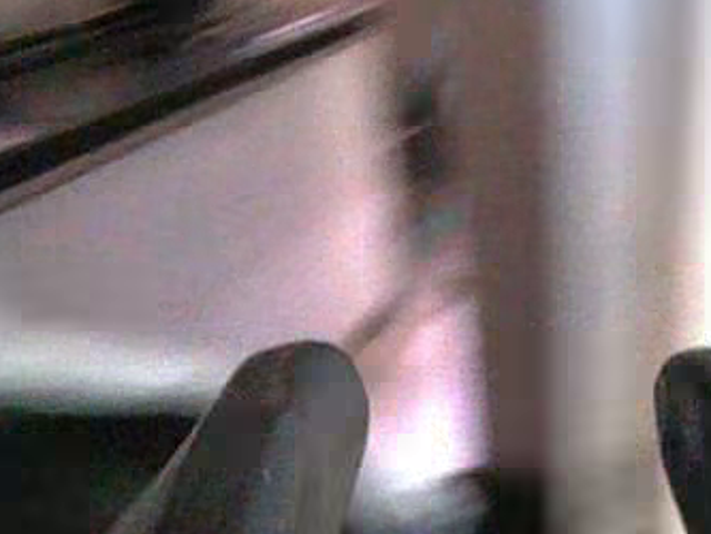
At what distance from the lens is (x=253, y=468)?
2.74 inches

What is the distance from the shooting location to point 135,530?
0.066 meters

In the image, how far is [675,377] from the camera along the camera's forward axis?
0.096m

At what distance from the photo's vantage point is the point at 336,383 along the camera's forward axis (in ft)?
0.296

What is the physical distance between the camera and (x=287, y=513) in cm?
6.8

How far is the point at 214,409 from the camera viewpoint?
0.080 m
